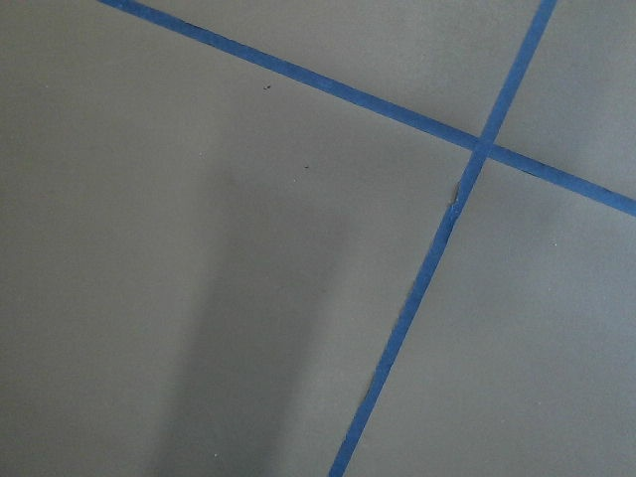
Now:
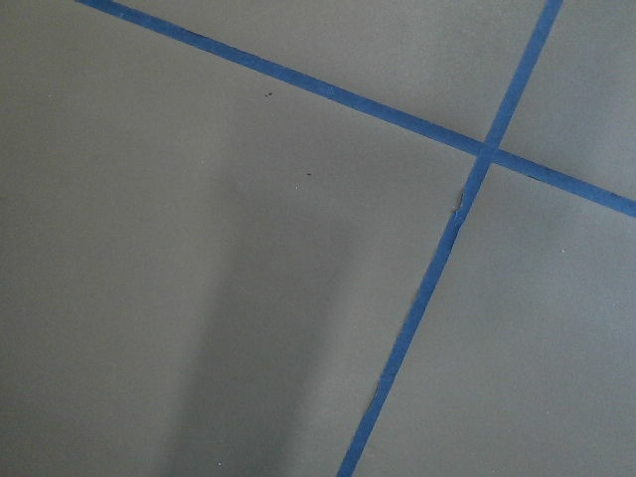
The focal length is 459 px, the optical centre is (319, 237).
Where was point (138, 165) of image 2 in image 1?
[136, 156]
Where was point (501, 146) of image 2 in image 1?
[496, 141]
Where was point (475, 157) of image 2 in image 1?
[471, 152]
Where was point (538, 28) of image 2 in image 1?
[533, 25]
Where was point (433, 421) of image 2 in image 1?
[428, 412]
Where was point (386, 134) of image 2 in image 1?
[383, 128]
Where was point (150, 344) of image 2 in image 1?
[146, 336]
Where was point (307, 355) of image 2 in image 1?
[304, 346]
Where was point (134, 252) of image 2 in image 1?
[131, 244]
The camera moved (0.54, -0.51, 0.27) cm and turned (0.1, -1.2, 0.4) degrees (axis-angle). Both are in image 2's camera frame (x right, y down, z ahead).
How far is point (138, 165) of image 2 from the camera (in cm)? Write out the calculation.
In image 1: (136, 156)
Lens distortion: small
With the camera's turn undone = (136, 156) rotated by (-0.1, 1.2, -0.4) degrees = (147, 159)
Shift in x = 147 − 138 = 9 px, too small to triangulate
Estimated depth ≈ 35.0 cm
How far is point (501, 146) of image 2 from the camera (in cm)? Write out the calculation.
In image 1: (496, 141)
Lens distortion: small
With the camera's turn undone = (496, 141) rotated by (-0.1, 1.2, -0.4) degrees = (506, 140)
Shift in y = 140 − 146 = -6 px, too small to triangulate
Estimated depth ≈ 31.7 cm
